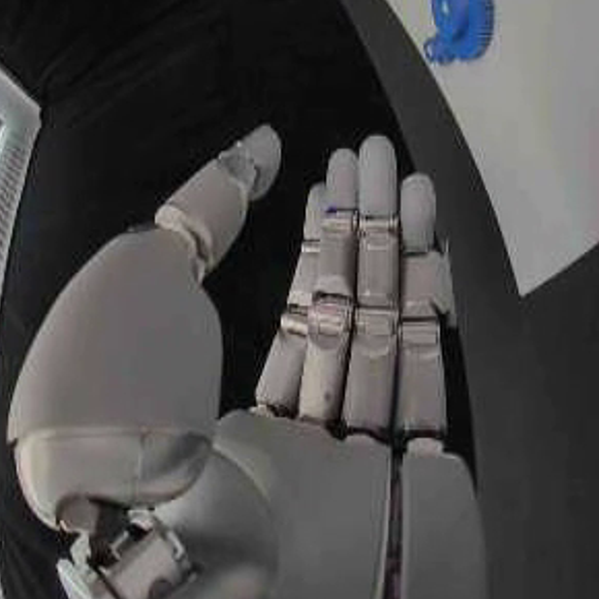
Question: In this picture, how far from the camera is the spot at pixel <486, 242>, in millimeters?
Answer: 229 mm

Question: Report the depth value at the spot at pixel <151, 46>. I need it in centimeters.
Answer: 90.3 cm

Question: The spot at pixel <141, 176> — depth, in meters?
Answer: 0.822 m

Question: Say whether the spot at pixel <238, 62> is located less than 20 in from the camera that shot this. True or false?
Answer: False

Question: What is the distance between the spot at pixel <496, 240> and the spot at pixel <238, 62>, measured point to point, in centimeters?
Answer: 90.5 cm

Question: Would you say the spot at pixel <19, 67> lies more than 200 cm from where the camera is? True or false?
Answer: False

